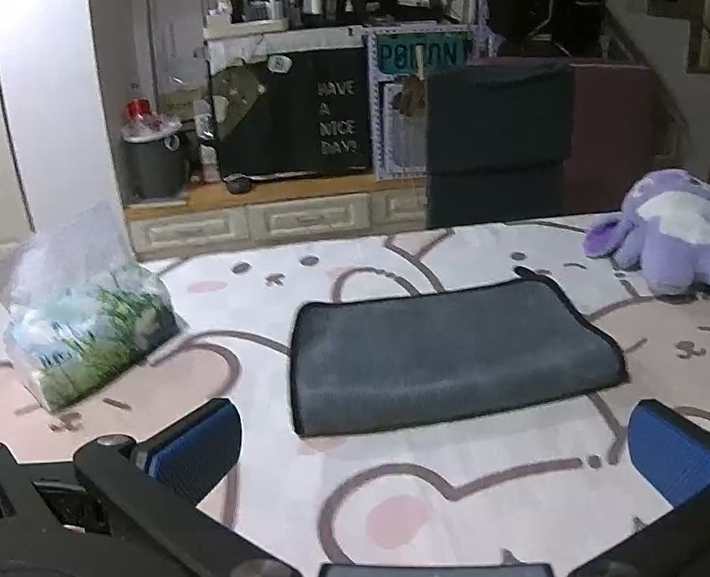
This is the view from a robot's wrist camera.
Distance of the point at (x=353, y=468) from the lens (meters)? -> 0.46m
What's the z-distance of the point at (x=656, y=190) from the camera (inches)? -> 27in
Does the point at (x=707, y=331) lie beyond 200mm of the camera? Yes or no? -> yes
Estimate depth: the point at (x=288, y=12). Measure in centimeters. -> 208cm
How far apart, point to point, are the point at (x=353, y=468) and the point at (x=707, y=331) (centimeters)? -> 41cm
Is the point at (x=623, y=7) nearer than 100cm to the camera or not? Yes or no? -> no
